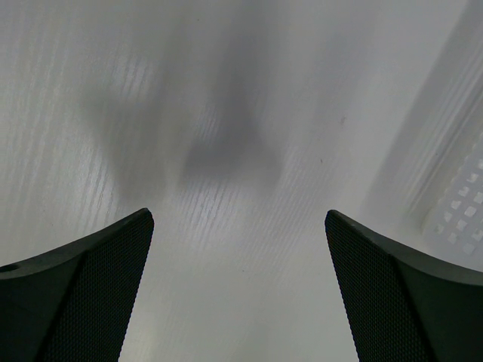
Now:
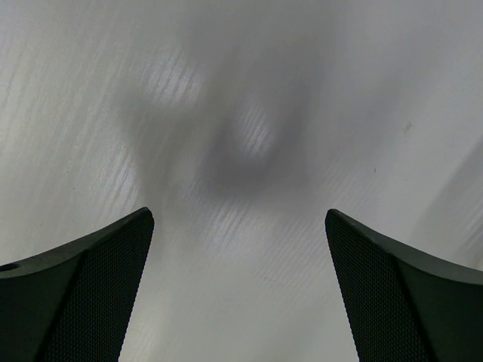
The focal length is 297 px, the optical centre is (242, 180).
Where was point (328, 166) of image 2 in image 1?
[280, 164]
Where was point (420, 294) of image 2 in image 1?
on the gripper
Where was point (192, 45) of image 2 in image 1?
[139, 79]
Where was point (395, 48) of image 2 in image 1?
[320, 55]
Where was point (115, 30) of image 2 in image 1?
[66, 75]
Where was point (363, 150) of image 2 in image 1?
[308, 146]
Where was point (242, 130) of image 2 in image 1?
[199, 145]
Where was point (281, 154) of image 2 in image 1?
[237, 161]
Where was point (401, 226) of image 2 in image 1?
[353, 204]
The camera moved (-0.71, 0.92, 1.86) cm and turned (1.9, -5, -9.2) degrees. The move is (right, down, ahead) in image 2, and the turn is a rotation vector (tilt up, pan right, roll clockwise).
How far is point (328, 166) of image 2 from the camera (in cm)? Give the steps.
Match in image 1: (280, 164)
Lens distortion: small
Without the rotation = (280, 164) rotated by (-1.9, 5, 9.2) degrees = (308, 182)
Shift in x = 308 - 328 = -20 px
Pixels from centre = 308 - 242 = 66 px
Depth = (focal length * move right - pixels from centre * move ahead) / shift = (297 * (-0.71) - 66 * 1.86) / (-20) = (-210.87 - 122.76) / (-20) = -333.63 / (-20) = 16.7 cm
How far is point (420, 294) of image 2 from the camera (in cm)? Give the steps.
Match in image 1: it moves with the camera, so can't triangulate
Depth by eye ≈ 7.2 cm
